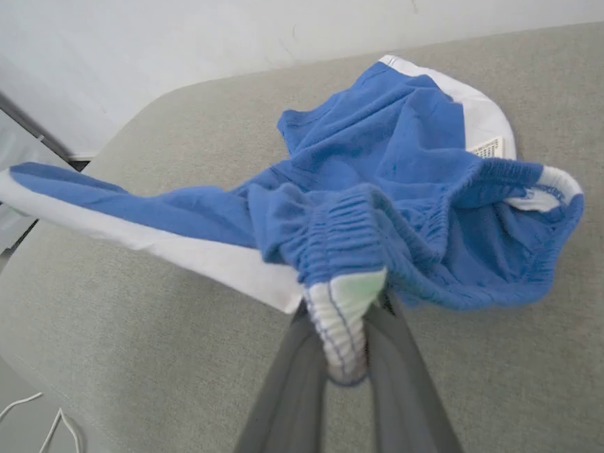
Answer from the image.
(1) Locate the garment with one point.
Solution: column 393, row 171
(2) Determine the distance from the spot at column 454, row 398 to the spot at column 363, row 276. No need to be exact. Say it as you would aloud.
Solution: One hundred thirty-three millimetres.
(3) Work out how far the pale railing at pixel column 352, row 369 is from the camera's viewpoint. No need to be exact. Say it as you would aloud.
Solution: Not in frame.
